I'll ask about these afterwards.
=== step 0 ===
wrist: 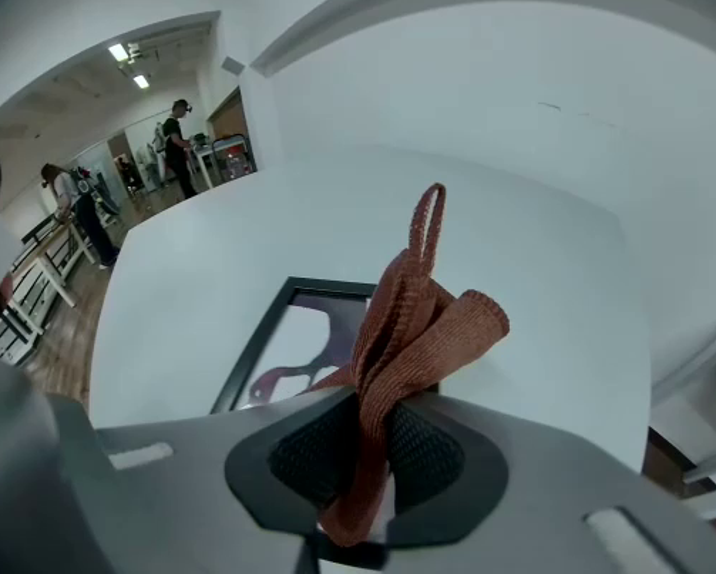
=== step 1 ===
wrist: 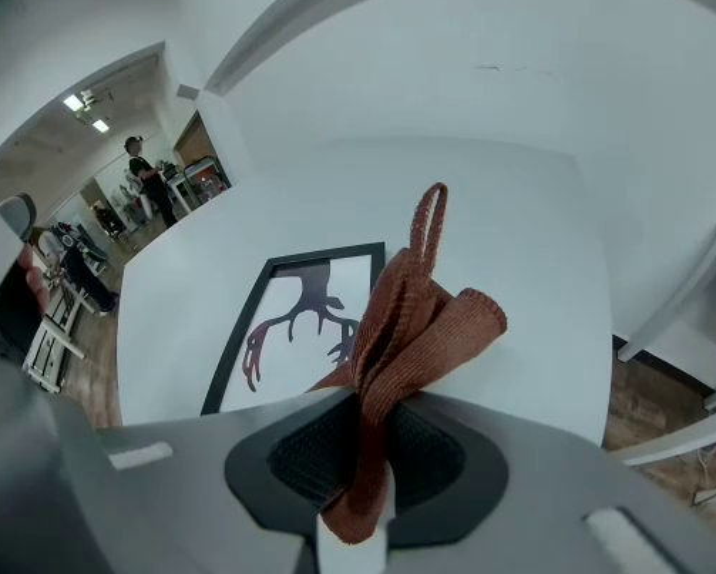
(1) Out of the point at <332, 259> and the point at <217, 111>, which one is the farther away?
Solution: The point at <217, 111>.
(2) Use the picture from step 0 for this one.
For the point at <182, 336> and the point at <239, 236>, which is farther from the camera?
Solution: The point at <239, 236>.
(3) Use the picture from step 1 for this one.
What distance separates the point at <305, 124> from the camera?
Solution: 43 inches.
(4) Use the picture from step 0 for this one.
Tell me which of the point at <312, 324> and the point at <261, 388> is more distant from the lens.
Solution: The point at <312, 324>.
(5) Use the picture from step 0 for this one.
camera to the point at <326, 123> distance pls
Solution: 46 inches.
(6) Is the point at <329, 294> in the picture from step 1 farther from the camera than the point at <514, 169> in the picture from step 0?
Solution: No.
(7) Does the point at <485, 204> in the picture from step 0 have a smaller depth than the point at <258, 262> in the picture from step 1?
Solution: No.
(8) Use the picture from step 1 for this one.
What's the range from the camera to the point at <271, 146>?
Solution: 58 inches.
